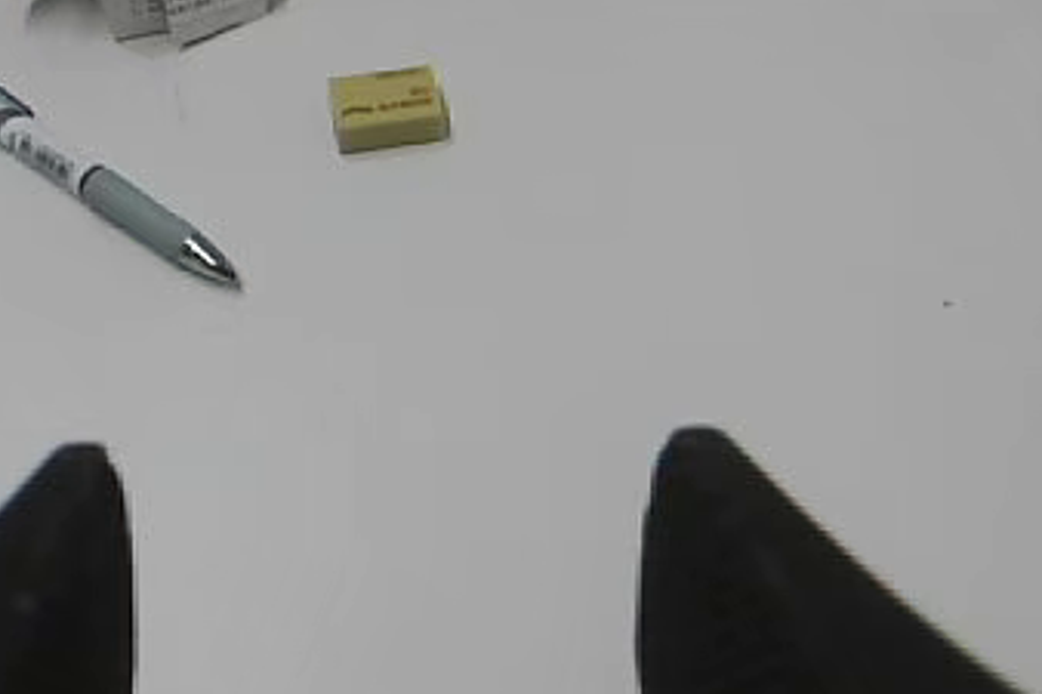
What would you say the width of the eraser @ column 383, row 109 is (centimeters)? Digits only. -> 3.2
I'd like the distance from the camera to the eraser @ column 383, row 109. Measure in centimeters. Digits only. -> 43.8
